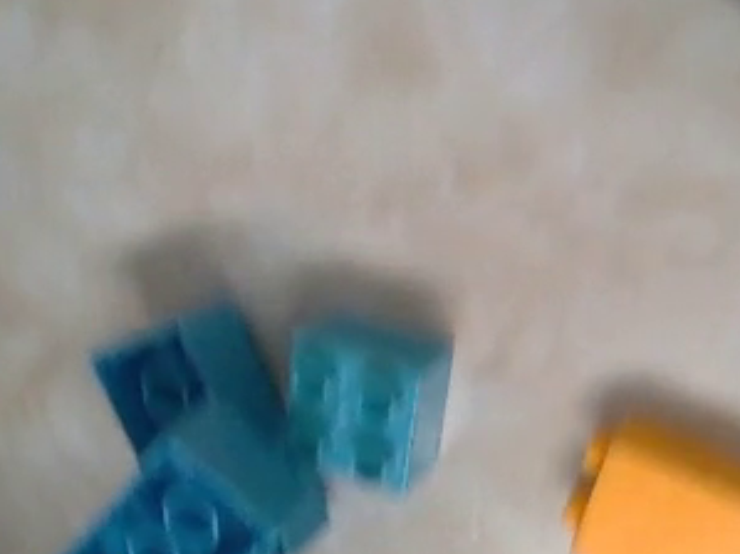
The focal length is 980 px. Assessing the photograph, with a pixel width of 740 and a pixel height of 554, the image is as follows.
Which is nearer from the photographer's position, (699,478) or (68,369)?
(699,478)

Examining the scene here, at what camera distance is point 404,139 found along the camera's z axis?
0.217m

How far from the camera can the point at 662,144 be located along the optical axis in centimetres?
19.1

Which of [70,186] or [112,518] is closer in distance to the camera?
[112,518]

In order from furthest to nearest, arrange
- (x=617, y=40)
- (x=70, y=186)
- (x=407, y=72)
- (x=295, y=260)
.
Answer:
(x=70, y=186) > (x=295, y=260) > (x=407, y=72) > (x=617, y=40)

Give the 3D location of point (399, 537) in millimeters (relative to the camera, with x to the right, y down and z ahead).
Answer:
(8, 67, 250)

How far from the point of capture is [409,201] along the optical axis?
0.221 metres

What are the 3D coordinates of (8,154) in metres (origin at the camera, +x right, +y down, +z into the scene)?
(-0.093, -0.032, 0.271)

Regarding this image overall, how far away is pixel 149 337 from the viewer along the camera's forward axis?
234 mm

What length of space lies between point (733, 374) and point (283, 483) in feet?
0.328

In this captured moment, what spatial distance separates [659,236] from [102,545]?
0.463 ft

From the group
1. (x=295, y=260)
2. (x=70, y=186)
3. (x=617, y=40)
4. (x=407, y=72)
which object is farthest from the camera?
(x=70, y=186)

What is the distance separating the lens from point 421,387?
215 millimetres

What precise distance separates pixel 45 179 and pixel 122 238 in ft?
0.086

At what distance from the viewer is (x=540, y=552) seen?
23.2 cm

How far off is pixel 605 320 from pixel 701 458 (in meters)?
0.036

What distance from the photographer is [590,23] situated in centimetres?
19.1

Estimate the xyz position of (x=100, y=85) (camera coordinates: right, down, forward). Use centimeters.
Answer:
(-6.5, -4.7, 25.1)

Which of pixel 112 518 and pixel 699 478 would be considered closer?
pixel 699 478

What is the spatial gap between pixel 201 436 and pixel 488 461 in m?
0.067

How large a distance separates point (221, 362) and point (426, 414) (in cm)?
5.0

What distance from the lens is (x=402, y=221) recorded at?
0.223 meters

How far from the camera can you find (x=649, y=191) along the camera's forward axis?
19.5cm
